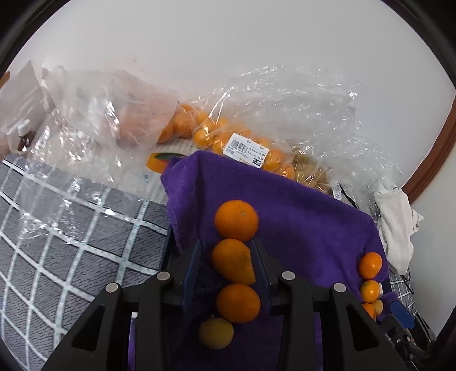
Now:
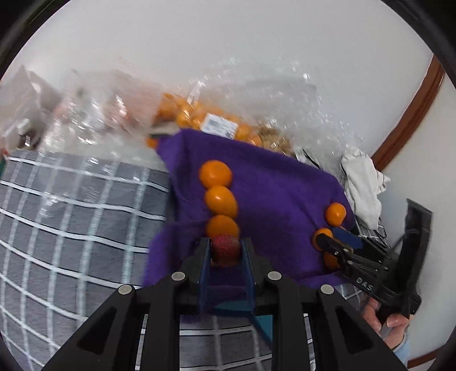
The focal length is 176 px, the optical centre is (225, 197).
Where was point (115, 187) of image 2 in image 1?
[103, 222]
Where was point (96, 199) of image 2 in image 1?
[79, 234]
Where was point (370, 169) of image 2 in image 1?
[405, 207]
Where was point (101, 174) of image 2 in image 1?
[90, 202]
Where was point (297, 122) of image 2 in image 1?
[335, 150]
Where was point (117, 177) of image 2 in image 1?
[108, 209]
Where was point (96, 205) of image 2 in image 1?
[78, 242]
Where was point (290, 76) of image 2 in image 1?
[329, 94]
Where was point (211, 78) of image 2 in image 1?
[239, 90]
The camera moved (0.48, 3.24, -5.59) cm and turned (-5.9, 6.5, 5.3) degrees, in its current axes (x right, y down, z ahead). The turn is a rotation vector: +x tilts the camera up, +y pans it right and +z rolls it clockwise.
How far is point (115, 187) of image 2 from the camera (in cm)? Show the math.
Same point in image 1: (103, 222)
Lens distortion: too large to triangulate
Depth by eye: about 17.3 cm
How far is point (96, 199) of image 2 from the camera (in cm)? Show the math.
Same point in image 1: (79, 234)
Lens distortion: too large to triangulate
Depth by eye: about 15.6 cm
